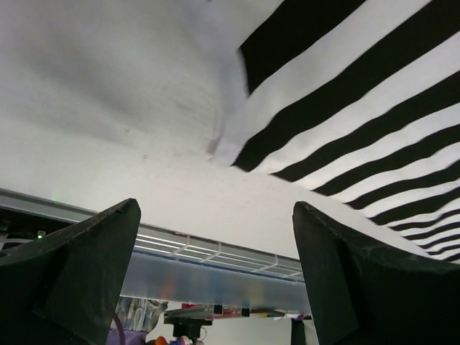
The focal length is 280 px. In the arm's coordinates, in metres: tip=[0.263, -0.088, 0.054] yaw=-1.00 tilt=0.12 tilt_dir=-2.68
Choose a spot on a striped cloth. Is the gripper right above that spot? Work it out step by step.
Striped cloth: at (341, 89)
Going straight down, the gripper lands at: (217, 146)
Error right in the image ≈ 0.059 m
Error up in the image ≈ 0.048 m
Image right, in the arm's axes = (cos(yaw), sin(yaw)) = (cos(-1.00), sin(-1.00)) = (0.540, -0.841)
Image up, in the arm's axes = (-sin(yaw), cos(yaw)) = (0.841, 0.540)
Move = error right * image right + error up * image up = 0.059 * (0.540, -0.841) + 0.048 * (0.841, 0.540) = (0.072, -0.024) m
Target = tip + move = (0.263, -0.088) + (0.072, -0.024) = (0.335, -0.112) m
Length of the move = sqrt(0.072^2 + (-0.024)^2) = 0.076 m
Lined up (within 0.02 m)? 0.076 >= 0.02, so no
